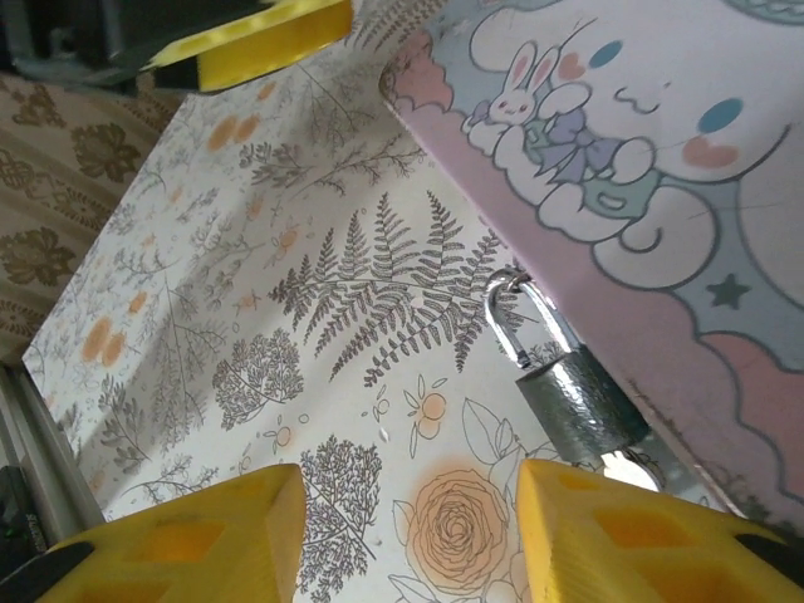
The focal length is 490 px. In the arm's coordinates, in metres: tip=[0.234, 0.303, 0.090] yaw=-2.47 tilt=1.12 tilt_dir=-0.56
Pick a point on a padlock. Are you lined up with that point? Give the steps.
Padlock: at (575, 400)
Where the gripper would land, going straight down: (555, 531)
Gap right in the image: about 0.021 m
Gap up in the image: about 0.028 m
Image right, in the arm's axes = (cos(yaw), sin(yaw)) = (cos(-2.47), sin(-2.47)) = (-0.783, -0.622)
Image up, in the arm's axes = (-sin(yaw), cos(yaw)) = (0.622, -0.783)
Move = gap right * image right + gap up * image up = 0.021 * (-0.783, -0.622) + 0.028 * (0.622, -0.783) = (0.001, -0.035) m
Target = tip + move = (0.234, 0.303) + (0.001, -0.035) = (0.235, 0.268) m
Length of the move = sqrt(0.001^2 + (-0.035)^2) = 0.035 m
Lined up (within 0.02 m)? 0.035 >= 0.02, so no
